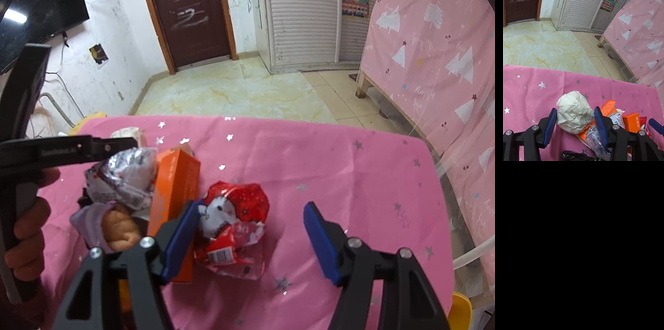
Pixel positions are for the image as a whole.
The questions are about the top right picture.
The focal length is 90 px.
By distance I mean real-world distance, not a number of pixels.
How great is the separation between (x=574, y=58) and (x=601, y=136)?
1.272 m

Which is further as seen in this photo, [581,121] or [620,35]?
[620,35]

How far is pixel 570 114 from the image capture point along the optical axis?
104mm

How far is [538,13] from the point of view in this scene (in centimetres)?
149.5

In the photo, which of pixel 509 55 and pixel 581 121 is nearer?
pixel 581 121

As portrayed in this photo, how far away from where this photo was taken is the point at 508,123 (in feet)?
0.294

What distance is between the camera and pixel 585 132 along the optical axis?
111 mm

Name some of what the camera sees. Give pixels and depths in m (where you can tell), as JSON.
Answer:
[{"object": "crumpled white paper ball", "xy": [574, 112], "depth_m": 0.104}, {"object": "pink tree-print sheet", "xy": [657, 37]}, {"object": "pink star tablecloth", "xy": [507, 93], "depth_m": 0.111}, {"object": "silvery wrapper", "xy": [597, 141], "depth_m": 0.090}]

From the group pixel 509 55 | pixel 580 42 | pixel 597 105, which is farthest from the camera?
pixel 580 42

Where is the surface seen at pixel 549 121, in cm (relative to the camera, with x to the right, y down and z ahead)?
(-3.4, 4.1, 8.2)

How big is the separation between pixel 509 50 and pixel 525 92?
1404 mm

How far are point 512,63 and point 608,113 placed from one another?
1.244m

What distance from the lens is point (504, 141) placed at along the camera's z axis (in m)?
0.041

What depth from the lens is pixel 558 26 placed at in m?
1.519

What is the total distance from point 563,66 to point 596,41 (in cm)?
103.8

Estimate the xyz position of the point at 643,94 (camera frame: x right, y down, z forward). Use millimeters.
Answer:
(178, 36, 231)

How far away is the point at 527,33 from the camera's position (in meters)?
1.296

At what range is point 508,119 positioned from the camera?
0.093 metres
